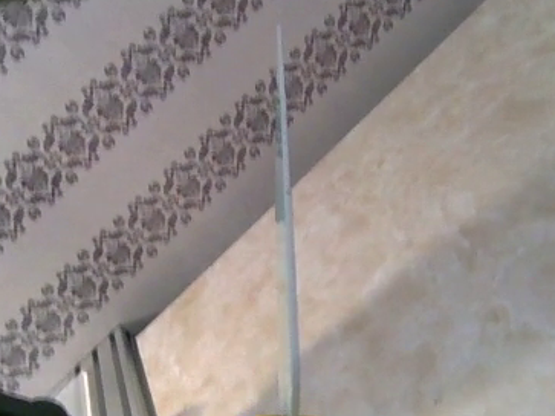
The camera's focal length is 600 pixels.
Input: How far into the scene is the spot at pixel (433, 253), counting from the camera?
Output: 47.6 centimetres
Input: The spot at pixel (324, 34) vs the spot at pixel (434, 176): is the first one nearer the camera?
Output: No
Input: How far away does the spot at pixel (149, 74) sit from the point where this was shot?
Output: 69.7 centimetres
Input: Checking: how far is the spot at pixel (364, 101) from my camera right now?
Output: 79.4 centimetres
